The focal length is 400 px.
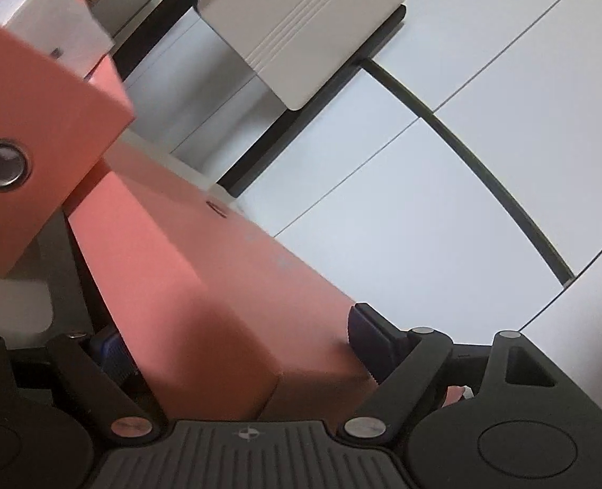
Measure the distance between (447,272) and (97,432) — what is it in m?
0.553

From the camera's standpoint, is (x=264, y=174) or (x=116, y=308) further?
(x=264, y=174)

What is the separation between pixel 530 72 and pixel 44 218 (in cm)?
71.9

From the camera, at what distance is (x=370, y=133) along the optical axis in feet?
2.138

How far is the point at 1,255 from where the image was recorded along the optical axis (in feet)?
0.504

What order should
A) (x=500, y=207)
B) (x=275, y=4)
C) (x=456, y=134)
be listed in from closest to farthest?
1. (x=275, y=4)
2. (x=500, y=207)
3. (x=456, y=134)

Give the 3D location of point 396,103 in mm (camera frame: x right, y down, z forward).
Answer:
(170, -240, 645)

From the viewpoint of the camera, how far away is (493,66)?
0.590 m

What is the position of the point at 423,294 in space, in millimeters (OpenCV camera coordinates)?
(180, 74, 558)

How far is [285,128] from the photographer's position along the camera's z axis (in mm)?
683

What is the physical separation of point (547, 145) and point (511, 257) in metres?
0.192

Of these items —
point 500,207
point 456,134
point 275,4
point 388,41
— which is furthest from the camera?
point 388,41

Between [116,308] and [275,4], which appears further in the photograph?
[275,4]

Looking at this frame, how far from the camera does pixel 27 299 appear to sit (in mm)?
177

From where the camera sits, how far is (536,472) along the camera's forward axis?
4.7cm

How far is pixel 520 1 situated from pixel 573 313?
580 millimetres

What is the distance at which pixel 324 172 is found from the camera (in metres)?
0.669

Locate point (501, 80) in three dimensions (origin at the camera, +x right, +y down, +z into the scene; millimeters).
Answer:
(355, -271, 579)

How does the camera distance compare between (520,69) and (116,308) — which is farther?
(520,69)

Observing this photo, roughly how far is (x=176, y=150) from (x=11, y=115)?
0.789 meters

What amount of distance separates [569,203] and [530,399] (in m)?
0.570

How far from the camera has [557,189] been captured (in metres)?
0.509

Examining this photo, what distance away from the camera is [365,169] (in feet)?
2.101
